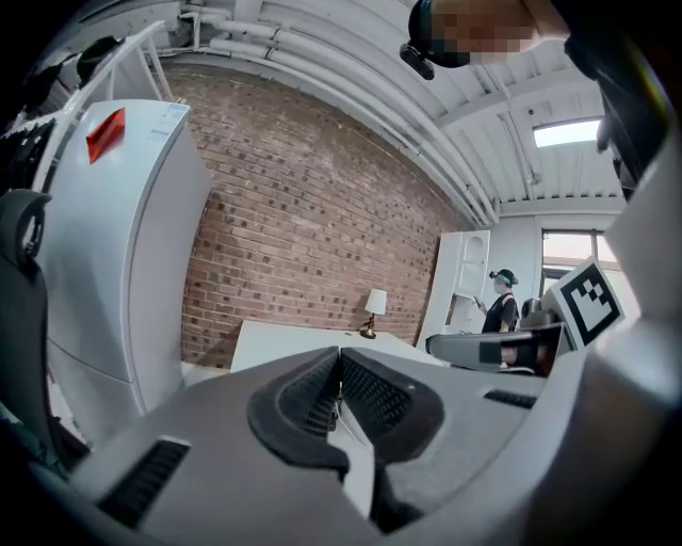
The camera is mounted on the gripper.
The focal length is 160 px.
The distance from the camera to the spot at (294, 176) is 38 inches.
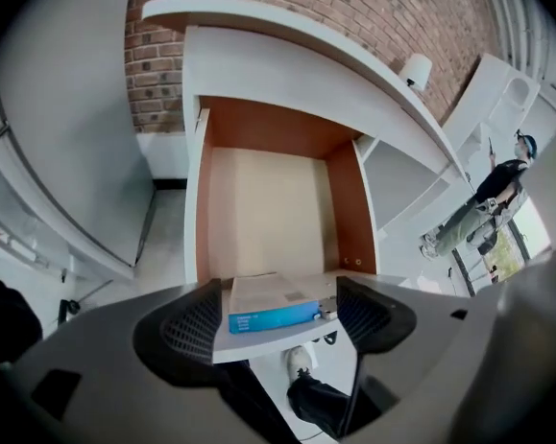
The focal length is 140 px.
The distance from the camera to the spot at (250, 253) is 10 inches.
